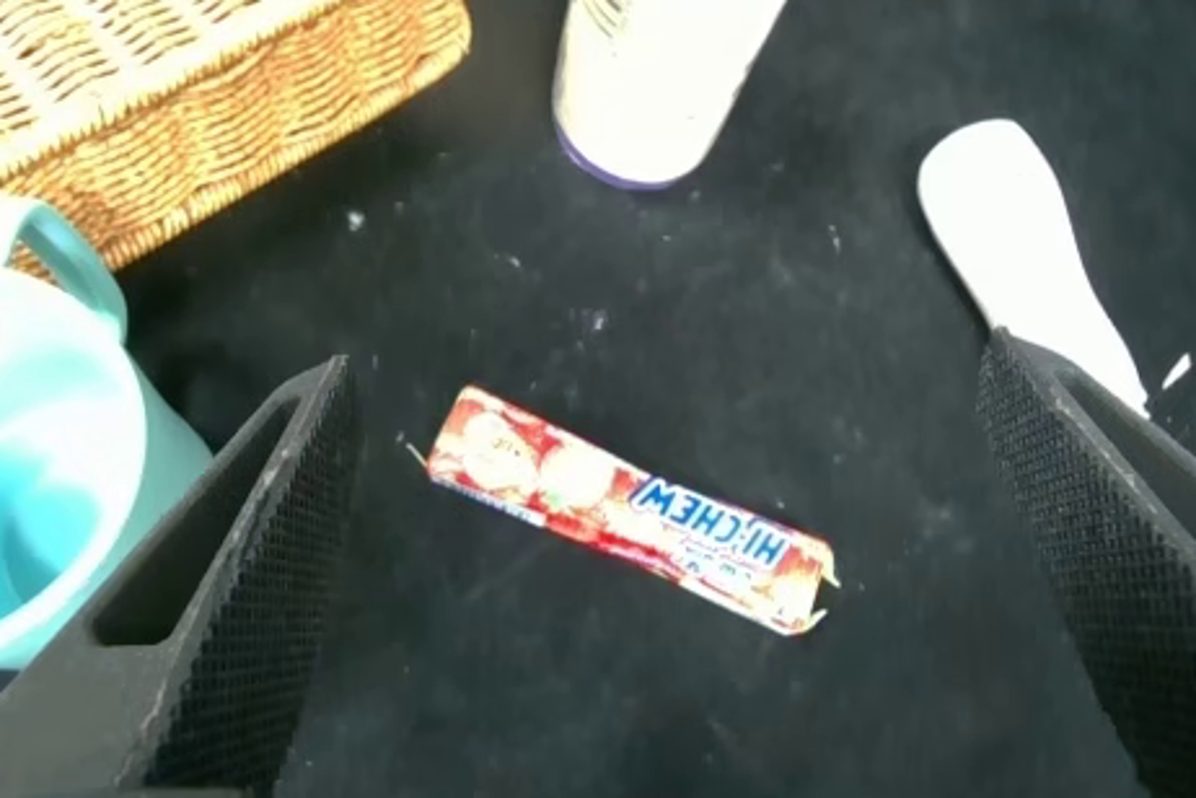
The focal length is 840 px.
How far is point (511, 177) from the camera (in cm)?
30.3
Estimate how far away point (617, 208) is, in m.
0.307
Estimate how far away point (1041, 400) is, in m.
0.105
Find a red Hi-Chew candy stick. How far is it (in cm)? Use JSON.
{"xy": [632, 509], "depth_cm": 25.2}
